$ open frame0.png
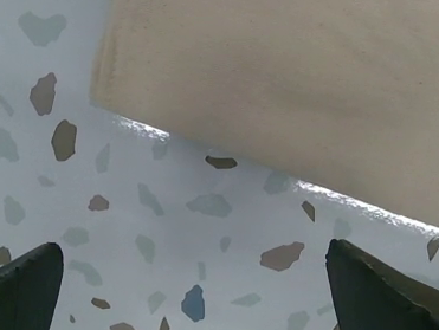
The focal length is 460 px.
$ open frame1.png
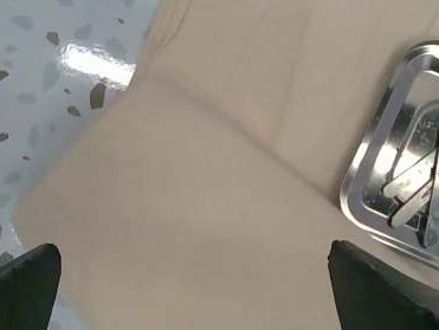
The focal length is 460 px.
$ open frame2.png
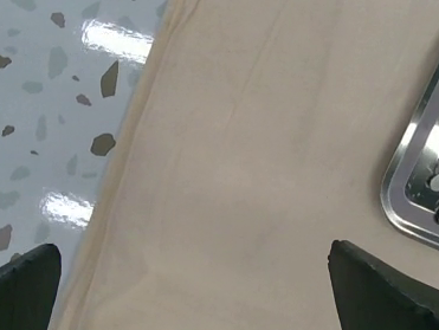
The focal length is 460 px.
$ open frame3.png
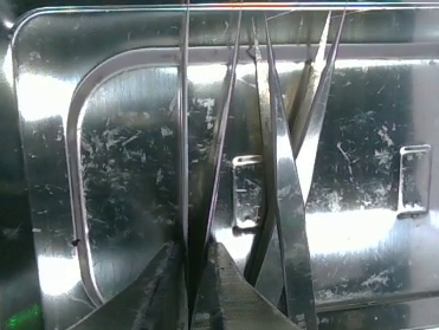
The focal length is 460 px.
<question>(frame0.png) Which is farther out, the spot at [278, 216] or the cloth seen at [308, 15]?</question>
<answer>The spot at [278, 216] is the farther one.</answer>
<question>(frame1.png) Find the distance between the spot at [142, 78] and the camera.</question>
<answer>Looks like 35.3 centimetres.</answer>
